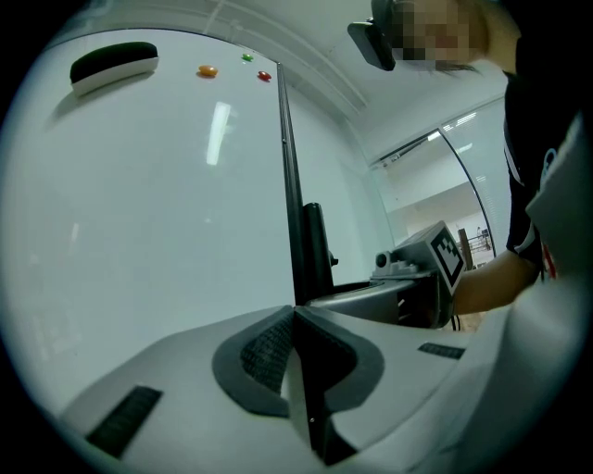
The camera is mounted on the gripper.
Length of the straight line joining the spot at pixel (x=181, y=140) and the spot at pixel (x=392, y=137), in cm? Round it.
approximately 223 cm
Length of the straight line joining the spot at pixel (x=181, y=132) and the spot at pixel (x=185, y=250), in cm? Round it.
approximately 51 cm
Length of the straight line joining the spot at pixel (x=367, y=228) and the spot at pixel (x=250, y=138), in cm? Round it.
approximately 127 cm
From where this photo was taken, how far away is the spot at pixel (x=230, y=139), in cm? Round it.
approximately 57 cm
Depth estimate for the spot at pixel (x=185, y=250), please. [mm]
approximately 357 mm
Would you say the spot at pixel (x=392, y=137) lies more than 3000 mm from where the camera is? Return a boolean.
false
